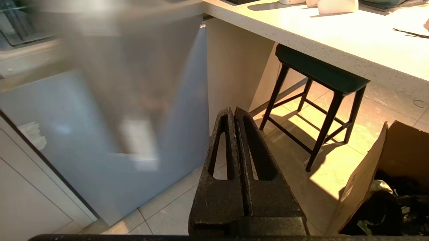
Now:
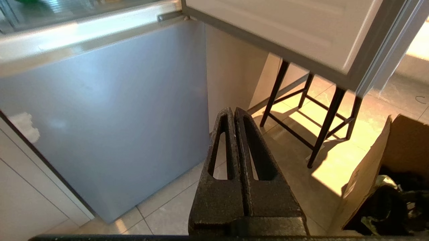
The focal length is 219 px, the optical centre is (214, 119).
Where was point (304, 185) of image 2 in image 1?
[302, 189]
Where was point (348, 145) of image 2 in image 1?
[346, 148]
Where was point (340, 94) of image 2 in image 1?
[338, 100]
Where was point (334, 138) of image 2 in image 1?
[332, 141]
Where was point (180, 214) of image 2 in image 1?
[180, 216]
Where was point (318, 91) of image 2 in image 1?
[317, 95]
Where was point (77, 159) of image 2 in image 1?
[82, 164]
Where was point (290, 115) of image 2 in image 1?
[289, 119]
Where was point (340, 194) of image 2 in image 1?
[337, 198]
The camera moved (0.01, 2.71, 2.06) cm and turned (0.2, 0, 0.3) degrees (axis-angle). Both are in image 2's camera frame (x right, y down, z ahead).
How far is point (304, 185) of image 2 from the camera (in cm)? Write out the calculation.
In image 1: (302, 189)
Lens distortion: small
With the camera's turn undone = (302, 189) rotated by (-0.2, 0, -0.3) degrees = (302, 189)
Disparity in y = 189 - 185 = 4 px, too small to triangulate
Estimated depth: about 112.0 cm
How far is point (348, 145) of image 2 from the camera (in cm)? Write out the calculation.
In image 1: (346, 148)
Lens distortion: small
With the camera's turn undone = (346, 148) rotated by (-0.2, 0, -0.3) degrees = (346, 148)
Disparity in y = 148 - 145 = 3 px, too small to triangulate
Estimated depth: about 129.8 cm
